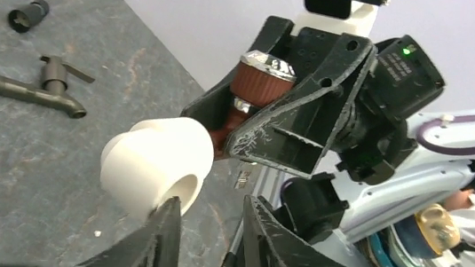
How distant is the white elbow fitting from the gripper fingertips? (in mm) 31mm
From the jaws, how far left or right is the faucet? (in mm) 186mm to the left
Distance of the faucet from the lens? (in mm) 398mm
